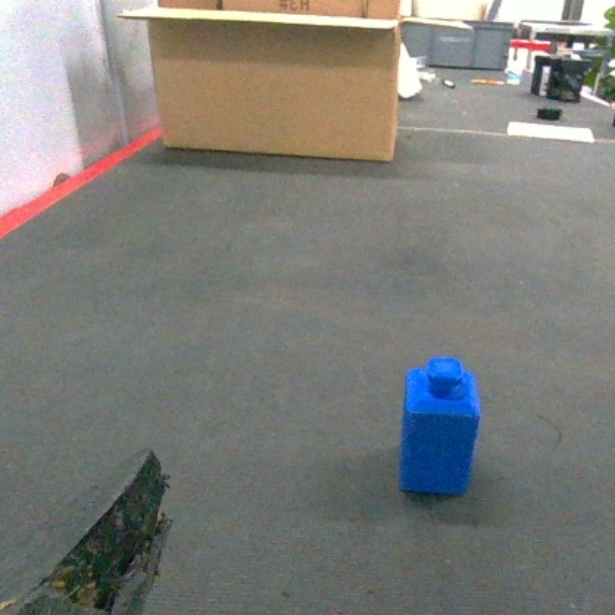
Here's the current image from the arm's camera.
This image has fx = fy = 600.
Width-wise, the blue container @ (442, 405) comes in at 4.6 centimeters.
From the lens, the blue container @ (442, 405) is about 36.8 centimeters away.
